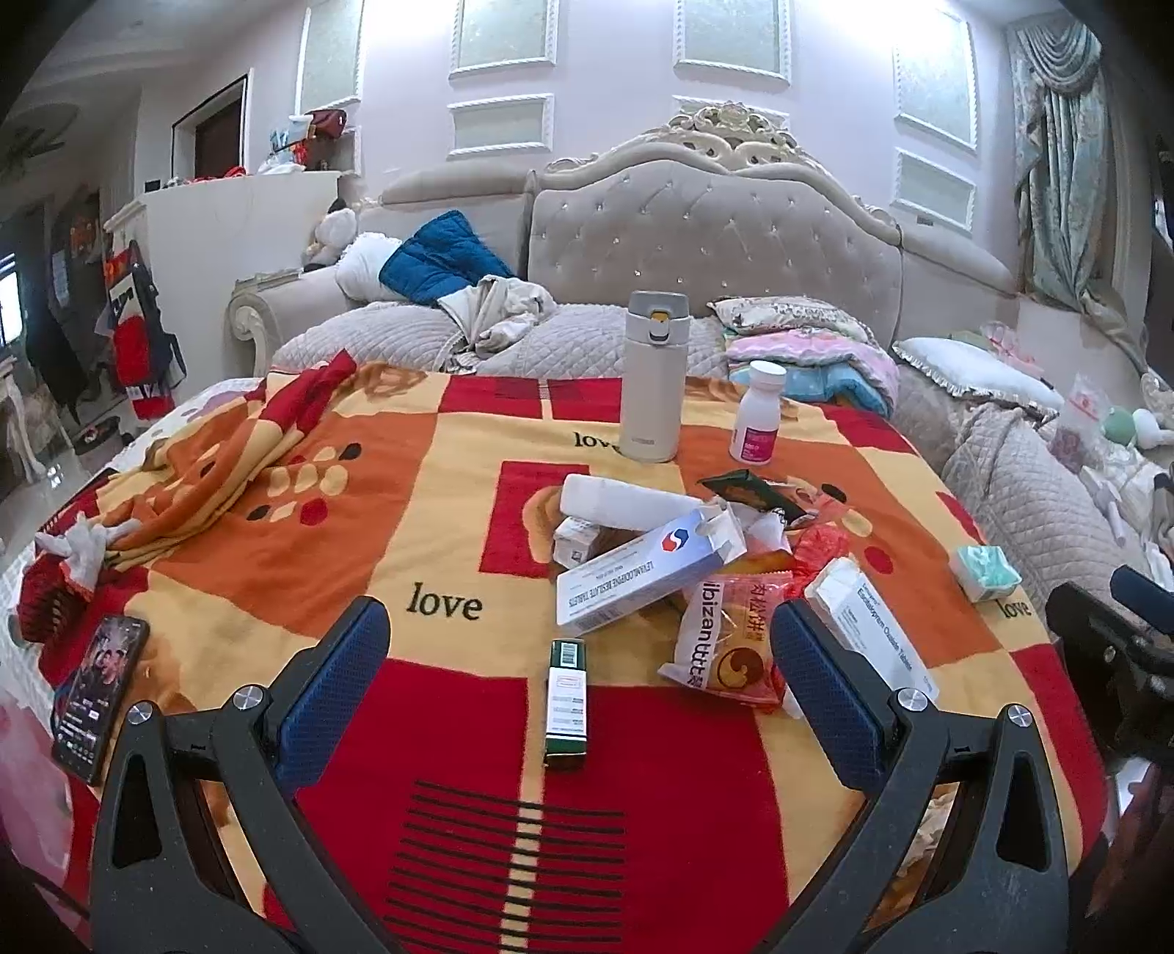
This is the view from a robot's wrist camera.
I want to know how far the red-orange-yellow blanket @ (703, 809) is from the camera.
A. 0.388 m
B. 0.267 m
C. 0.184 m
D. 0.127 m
C. 0.184 m
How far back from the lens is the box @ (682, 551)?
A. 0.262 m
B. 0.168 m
A. 0.262 m
